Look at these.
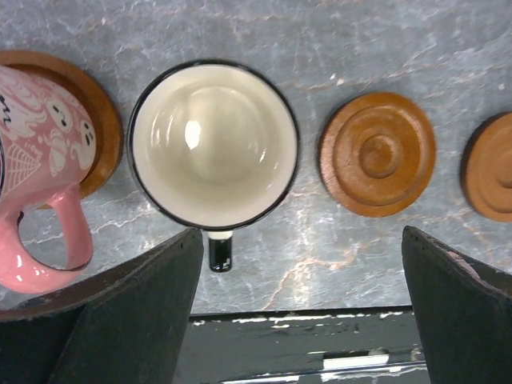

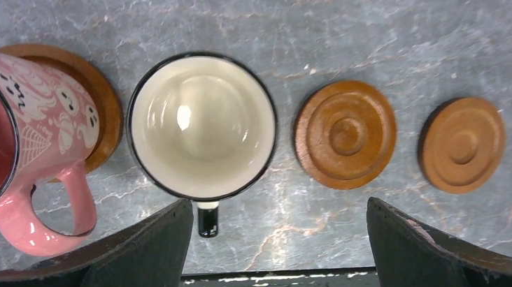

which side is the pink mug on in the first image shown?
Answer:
left
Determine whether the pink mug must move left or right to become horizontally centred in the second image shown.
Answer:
right
